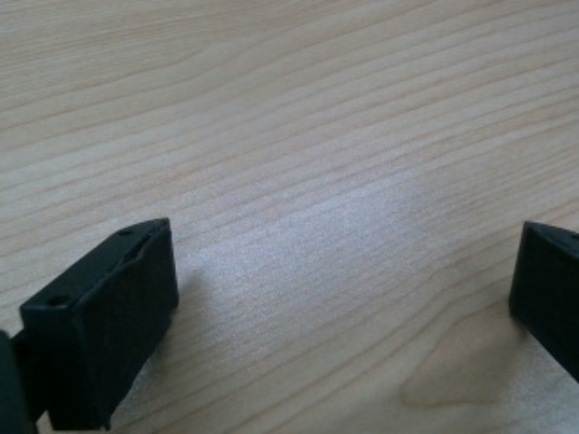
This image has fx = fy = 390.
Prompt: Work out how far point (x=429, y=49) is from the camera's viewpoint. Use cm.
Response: Approximately 14.4 cm

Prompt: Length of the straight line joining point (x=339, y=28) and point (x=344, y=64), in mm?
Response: Approximately 19 mm

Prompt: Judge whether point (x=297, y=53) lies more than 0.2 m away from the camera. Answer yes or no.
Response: No

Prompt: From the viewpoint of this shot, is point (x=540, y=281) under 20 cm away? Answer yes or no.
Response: Yes

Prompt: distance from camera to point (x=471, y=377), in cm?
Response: Approximately 9.5 cm

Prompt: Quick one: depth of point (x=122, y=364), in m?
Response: Approximately 0.071 m

